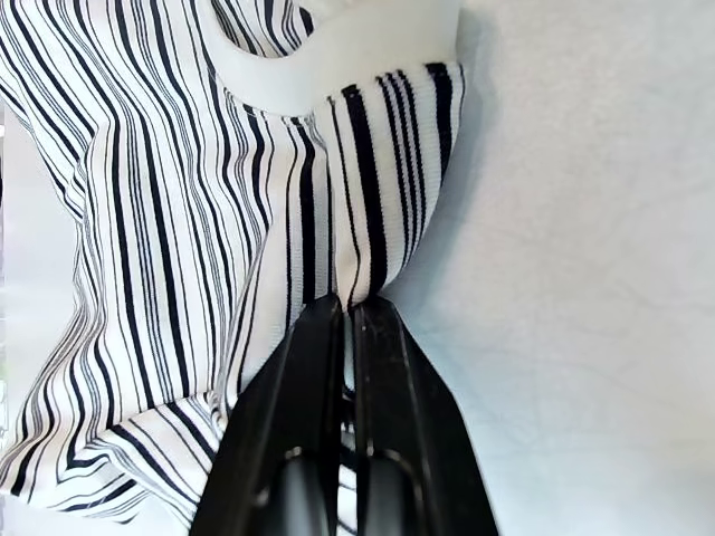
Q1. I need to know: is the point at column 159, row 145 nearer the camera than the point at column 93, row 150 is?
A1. yes

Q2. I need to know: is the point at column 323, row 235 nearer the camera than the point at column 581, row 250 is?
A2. no

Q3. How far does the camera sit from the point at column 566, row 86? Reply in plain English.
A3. As far as I can tell, the point at column 566, row 86 is 7.4 cm from the camera.

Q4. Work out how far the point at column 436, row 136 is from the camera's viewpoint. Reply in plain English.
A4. The camera sees the point at column 436, row 136 at a depth of 7.7 cm.

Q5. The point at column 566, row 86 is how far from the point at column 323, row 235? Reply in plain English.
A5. The vector from the point at column 323, row 235 to the point at column 566, row 86 has a length of 6.7 cm.

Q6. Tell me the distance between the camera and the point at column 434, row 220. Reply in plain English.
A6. Along the camera's viewing axis, the point at column 434, row 220 is 8.4 cm out.

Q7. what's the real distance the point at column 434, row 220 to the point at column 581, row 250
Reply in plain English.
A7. The straight-line distance between the point at column 434, row 220 and the point at column 581, row 250 is 3.3 cm.

